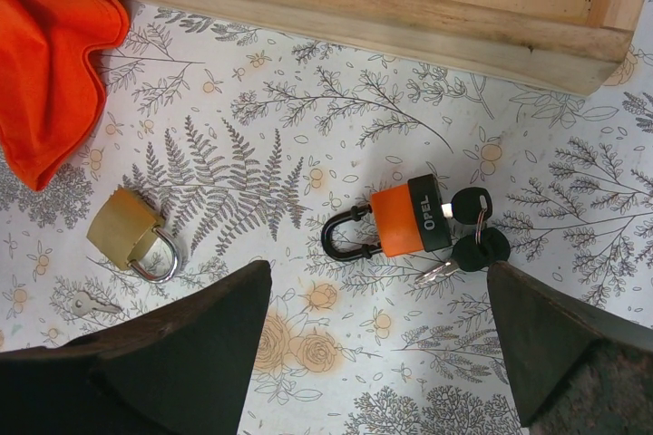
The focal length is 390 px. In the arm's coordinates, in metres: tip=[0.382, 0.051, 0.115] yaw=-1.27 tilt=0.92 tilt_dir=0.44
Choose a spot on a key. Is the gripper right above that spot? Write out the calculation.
Key: pixel (472, 199)
Going straight down, the gripper lands at: (408, 255)
Offset right in the image ~ 0.039 m
Offset up in the image ~ 0.034 m
Image right, in the arm's axes = (cos(yaw), sin(yaw)) = (cos(-1.27), sin(-1.27)) = (0.296, -0.955)
Image up, in the arm's axes = (-sin(yaw), cos(yaw)) = (0.955, 0.296)
Move = offset right * image right + offset up * image up = 0.039 * (0.296, -0.955) + 0.034 * (0.955, 0.296) = (0.044, -0.027) m
Goal = tip + move = (0.382, 0.051) + (0.044, -0.027) = (0.426, 0.024) m
Distance to move = sqrt(0.044**2 + (-0.027)**2) = 0.052 m
Lined up (within 0.02 m)? 0.052 >= 0.02, so no
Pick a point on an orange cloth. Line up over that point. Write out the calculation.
Orange cloth: pixel (50, 32)
Going straight down, the gripper lands at: (408, 255)
Offset right in the image ~ -0.272 m
Offset up in the image ~ 0.169 m
Image right, in the arm's axes = (cos(yaw), sin(yaw)) = (cos(-1.27), sin(-1.27)) = (0.296, -0.955)
Image up, in the arm's axes = (-sin(yaw), cos(yaw)) = (0.955, 0.296)
Move = offset right * image right + offset up * image up = -0.272 * (0.296, -0.955) + 0.169 * (0.955, 0.296) = (0.081, 0.310) m
Goal = tip + move = (0.382, 0.051) + (0.081, 0.310) = (0.463, 0.361) m
Distance to move = sqrt(0.081**2 + 0.310**2) = 0.320 m
Lined up to begin with (within 0.02 m)? 0.320 >= 0.02, so no
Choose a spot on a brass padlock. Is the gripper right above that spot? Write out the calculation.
Brass padlock: pixel (124, 230)
Going straight down, the gripper lands at: (408, 255)
Offset right in the image ~ -0.201 m
Offset up in the image ~ 0.017 m
Image right, in the arm's axes = (cos(yaw), sin(yaw)) = (cos(-1.27), sin(-1.27)) = (0.296, -0.955)
Image up, in the arm's axes = (-sin(yaw), cos(yaw)) = (0.955, 0.296)
Move = offset right * image right + offset up * image up = -0.201 * (0.296, -0.955) + 0.017 * (0.955, 0.296) = (-0.043, 0.197) m
Goal = tip + move = (0.382, 0.051) + (-0.043, 0.197) = (0.339, 0.248) m
Distance to move = sqrt((-0.043)**2 + 0.197**2) = 0.202 m
Lined up (within 0.02 m)? 0.202 >= 0.02, so no
